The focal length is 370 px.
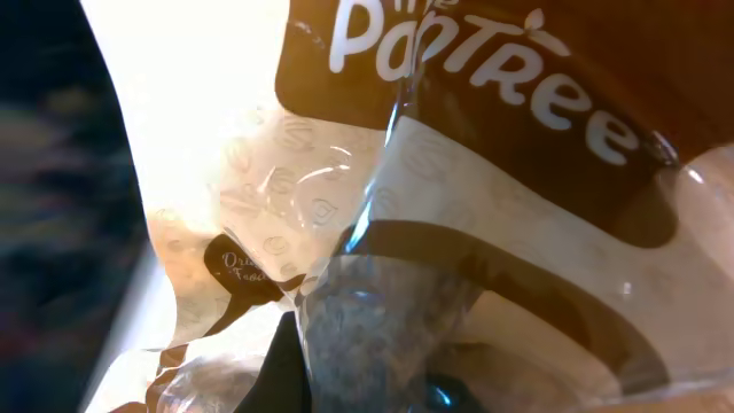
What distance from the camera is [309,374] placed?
5.9 cm

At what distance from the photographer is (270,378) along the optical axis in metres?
0.058

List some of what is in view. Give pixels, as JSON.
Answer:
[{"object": "glossy brown-and-cream wrapper", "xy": [482, 230]}]

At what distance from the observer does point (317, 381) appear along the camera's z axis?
57 millimetres
